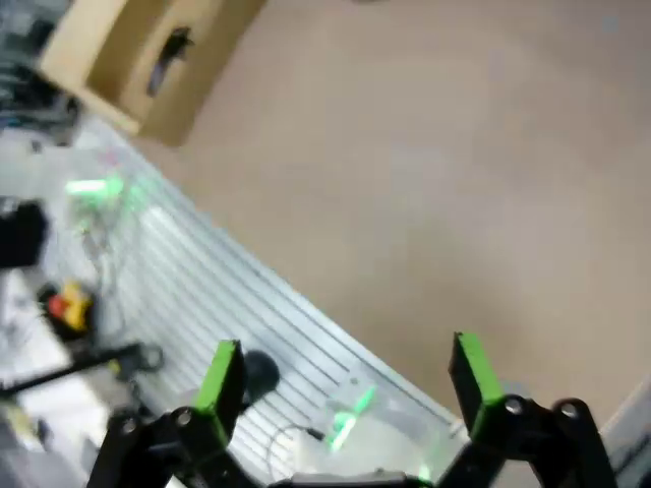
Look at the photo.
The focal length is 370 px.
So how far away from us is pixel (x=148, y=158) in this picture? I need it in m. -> Roughly 0.497 m.
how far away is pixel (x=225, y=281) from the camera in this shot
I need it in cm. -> Roughly 63.0 cm.
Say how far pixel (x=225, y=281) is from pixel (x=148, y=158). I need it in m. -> Roughly 0.248 m.
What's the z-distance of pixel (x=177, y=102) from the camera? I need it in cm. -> Roughly 41.6 cm.
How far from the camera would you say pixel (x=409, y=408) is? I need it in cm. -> Roughly 51.8 cm.
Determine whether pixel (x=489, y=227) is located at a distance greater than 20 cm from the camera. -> Yes.
